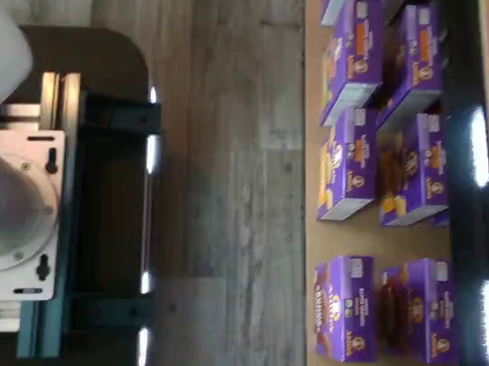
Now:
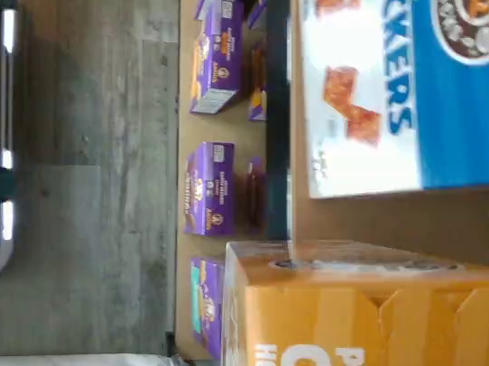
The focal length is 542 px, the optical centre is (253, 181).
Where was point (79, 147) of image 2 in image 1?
[206, 258]
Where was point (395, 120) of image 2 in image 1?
out of view
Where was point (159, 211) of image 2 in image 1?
[286, 326]
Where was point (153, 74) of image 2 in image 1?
[278, 182]
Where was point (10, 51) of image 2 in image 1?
[150, 172]
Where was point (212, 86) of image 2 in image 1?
[347, 195]
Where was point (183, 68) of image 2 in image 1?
[309, 176]
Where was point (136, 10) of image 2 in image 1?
[261, 121]
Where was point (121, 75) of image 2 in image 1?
[246, 184]
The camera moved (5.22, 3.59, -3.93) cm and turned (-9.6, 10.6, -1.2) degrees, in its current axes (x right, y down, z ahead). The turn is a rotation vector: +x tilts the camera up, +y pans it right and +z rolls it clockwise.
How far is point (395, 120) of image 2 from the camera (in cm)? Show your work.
Match in image 1: out of view, so can't triangulate
Depth ≈ 24.5 cm
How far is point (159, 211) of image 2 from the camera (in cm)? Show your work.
Match in image 1: (286, 326)
Lens distortion: small
Without the rotation = (286, 326) rotated by (9.6, -10.6, 1.2) degrees = (184, 232)
Shift in x = 184 − 159 = 25 px
Pixels from centre = 184 − 253 = -69 px
Depth = (focal length × move right − pixels from centre × move ahead) ÷ shift = (542 × 5.22 − (-69) × (-3.93)) ÷ 25 = (2829.24 − 271.17) ÷ 25 = 2558.07 ÷ 25 = 102.3 cm
